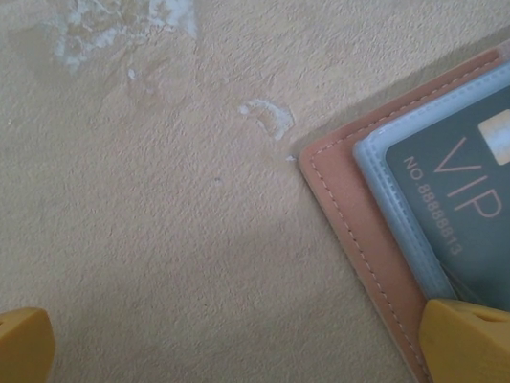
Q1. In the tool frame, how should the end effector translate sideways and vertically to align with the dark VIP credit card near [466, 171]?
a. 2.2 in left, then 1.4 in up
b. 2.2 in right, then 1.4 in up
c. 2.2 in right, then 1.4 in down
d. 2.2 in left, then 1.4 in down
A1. b

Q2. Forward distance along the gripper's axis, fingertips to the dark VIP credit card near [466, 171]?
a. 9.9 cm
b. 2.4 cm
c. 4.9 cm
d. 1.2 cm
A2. d

